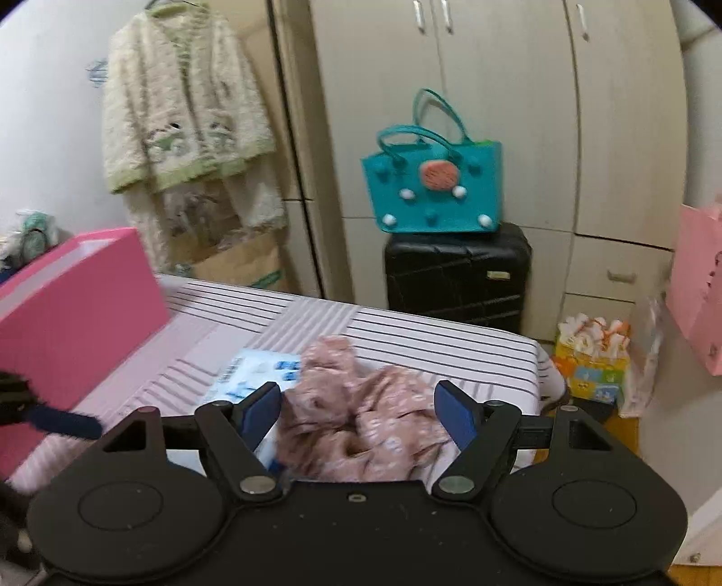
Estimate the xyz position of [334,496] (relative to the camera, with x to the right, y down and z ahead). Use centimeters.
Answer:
(-0.4, 3.3, 5.4)

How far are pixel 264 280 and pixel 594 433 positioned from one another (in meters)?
1.170

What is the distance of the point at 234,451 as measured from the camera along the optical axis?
6.7 centimetres

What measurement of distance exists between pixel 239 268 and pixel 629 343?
1.259 m

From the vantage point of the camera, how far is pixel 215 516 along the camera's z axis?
0.146ft

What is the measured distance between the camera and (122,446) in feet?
0.209

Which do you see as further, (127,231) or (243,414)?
(127,231)

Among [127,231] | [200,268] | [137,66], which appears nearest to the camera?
[127,231]

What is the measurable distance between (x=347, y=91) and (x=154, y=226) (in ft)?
2.266

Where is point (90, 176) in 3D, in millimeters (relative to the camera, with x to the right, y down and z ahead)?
(-1153, -594, 1031)

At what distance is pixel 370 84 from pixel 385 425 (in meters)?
0.904

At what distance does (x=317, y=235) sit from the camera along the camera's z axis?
1.231 m

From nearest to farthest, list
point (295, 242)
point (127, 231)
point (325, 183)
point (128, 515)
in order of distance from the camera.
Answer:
point (128, 515) → point (127, 231) → point (325, 183) → point (295, 242)

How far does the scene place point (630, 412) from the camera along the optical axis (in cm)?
72.1

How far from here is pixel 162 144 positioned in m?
0.756

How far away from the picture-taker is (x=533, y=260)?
0.843 m

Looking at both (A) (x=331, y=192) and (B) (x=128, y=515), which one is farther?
(A) (x=331, y=192)

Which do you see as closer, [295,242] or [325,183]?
[325,183]

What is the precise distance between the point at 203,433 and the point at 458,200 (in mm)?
722

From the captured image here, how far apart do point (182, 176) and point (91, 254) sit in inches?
28.95

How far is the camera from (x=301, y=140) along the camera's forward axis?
1.041 metres

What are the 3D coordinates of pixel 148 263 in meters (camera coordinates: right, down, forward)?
(-0.210, -0.050, 0.291)

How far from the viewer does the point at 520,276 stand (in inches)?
26.56
